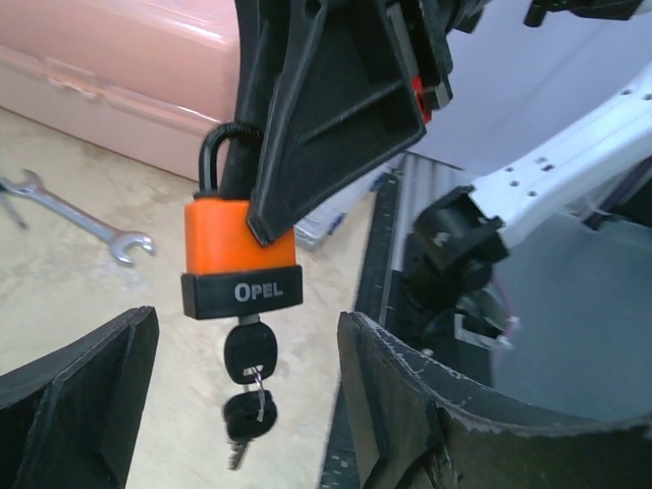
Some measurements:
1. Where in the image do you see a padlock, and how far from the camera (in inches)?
x=241, y=250, 6.2 in
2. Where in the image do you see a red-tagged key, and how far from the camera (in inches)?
no red-tagged key in view
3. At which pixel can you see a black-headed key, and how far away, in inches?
x=250, y=351, 6.4 in
